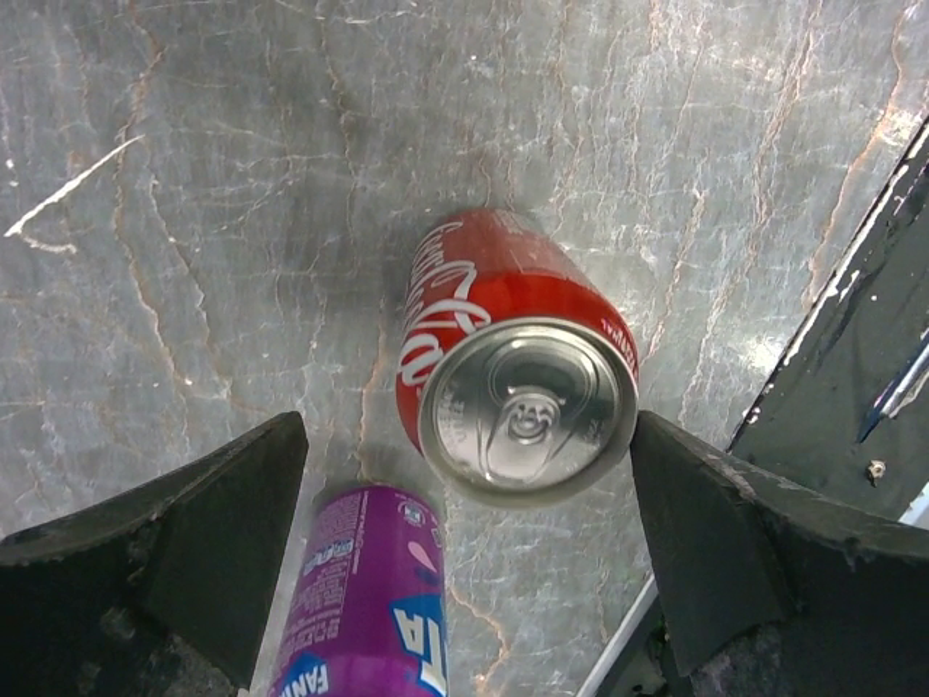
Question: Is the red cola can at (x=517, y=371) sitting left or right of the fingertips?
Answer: Right.

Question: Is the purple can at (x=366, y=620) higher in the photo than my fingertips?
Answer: No.

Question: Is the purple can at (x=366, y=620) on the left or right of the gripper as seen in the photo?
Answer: Left.

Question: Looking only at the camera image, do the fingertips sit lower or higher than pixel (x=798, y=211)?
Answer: Lower.

